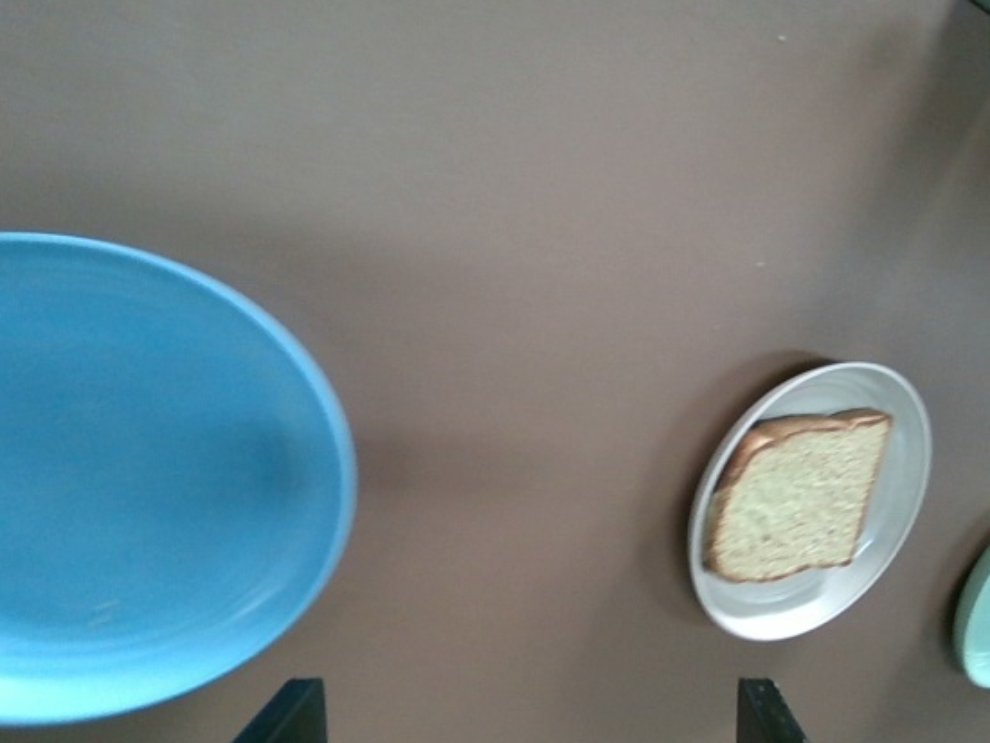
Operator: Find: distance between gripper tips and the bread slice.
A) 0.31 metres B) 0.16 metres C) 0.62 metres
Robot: A
